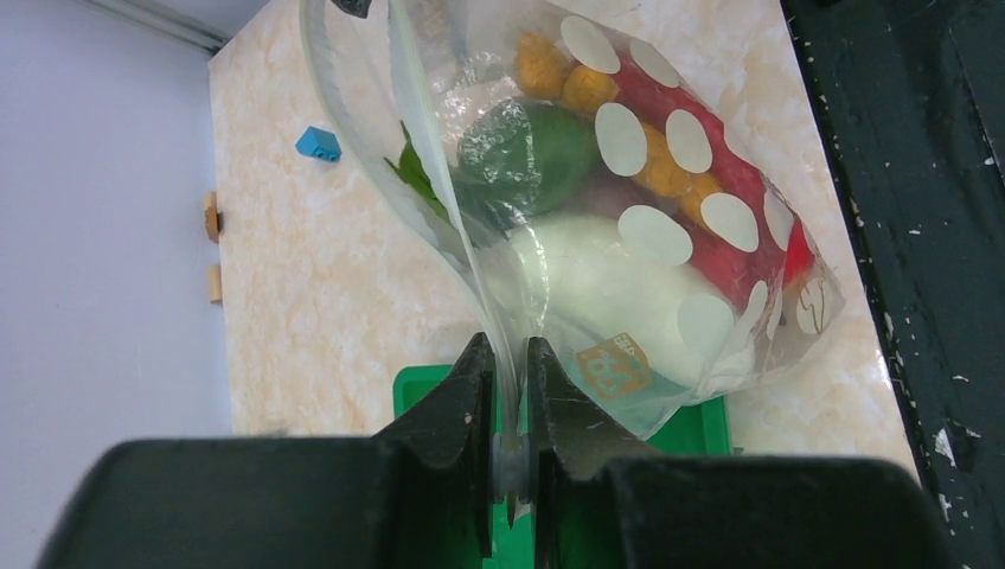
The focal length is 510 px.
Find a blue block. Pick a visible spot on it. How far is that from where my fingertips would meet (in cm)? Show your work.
Where the fingertips would meet: at (510, 351), depth ~ 14.9 cm
Blue block: at (319, 147), depth ~ 53.8 cm
Ahead = object depth - fingertip depth = 53.8 - 14.9 = 38.9 cm
Right of the fingertips ~ -20.2 cm
Down from the fingertips ~ -16.4 cm
Straight-line distance = sqrt(ahead**2 + right**2 + down**2) = sqrt(38.9**2 + (-20.2)**2 + (-16.4)**2) = 46.8 cm
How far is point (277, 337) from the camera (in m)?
0.610
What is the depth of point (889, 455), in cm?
27.2
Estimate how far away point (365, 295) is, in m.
0.522
